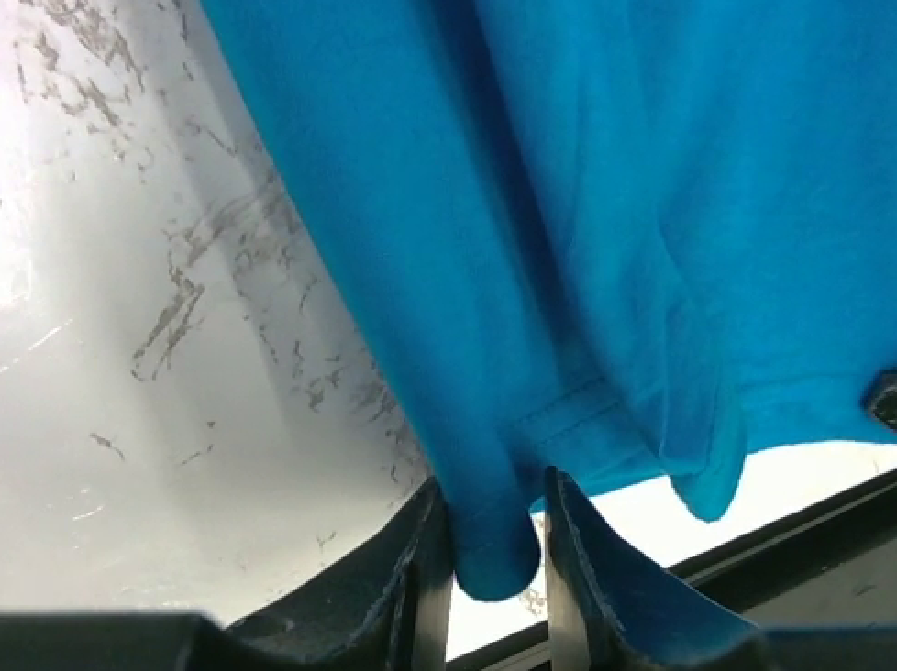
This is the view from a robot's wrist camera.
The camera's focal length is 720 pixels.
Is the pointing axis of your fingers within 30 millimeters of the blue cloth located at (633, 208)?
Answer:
Nope.
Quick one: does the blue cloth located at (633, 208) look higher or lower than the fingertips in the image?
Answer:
Higher.
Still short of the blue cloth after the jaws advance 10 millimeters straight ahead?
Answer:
Yep.
